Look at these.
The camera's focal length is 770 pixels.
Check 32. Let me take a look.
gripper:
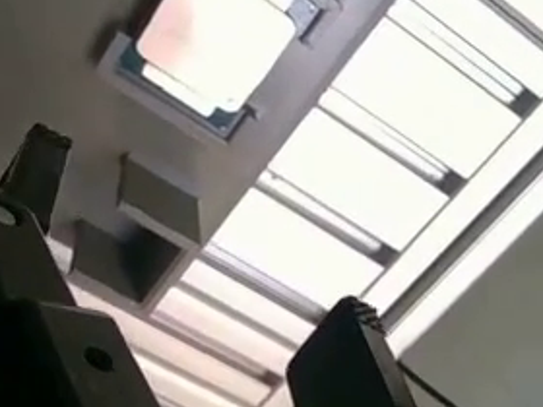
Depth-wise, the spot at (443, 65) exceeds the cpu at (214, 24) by 4 cm.
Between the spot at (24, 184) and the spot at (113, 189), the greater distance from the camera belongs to the spot at (113, 189).
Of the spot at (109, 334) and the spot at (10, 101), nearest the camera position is the spot at (109, 334).
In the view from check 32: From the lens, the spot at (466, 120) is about 31 cm away.
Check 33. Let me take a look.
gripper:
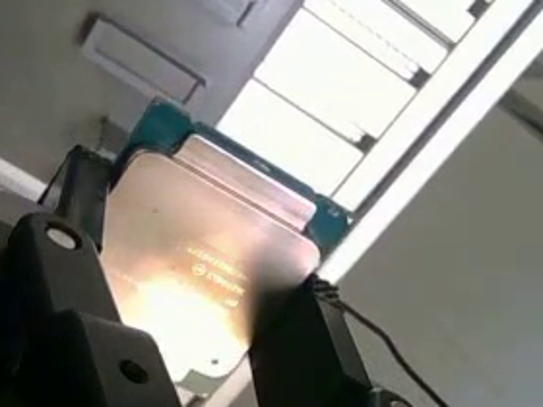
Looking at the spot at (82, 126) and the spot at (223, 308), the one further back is the spot at (82, 126).
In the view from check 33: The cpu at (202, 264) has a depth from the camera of 14 cm.
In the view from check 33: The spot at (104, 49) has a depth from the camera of 35 cm.
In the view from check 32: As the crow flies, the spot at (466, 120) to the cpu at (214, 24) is 11 cm.
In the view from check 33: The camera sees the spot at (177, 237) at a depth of 14 cm.
